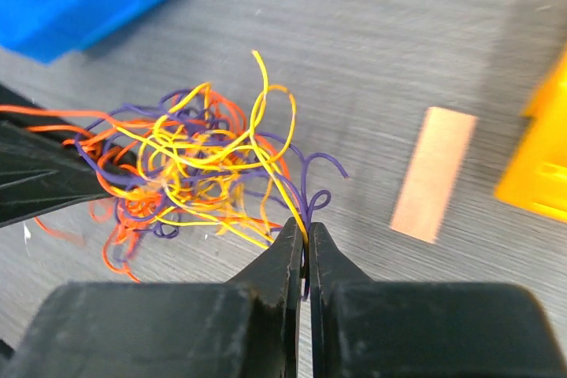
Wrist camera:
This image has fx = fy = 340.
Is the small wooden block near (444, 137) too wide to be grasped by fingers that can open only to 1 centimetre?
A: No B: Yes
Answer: B
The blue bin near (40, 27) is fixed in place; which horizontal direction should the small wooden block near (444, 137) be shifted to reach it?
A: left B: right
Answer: A
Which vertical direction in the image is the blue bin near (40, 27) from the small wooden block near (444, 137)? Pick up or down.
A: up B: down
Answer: A
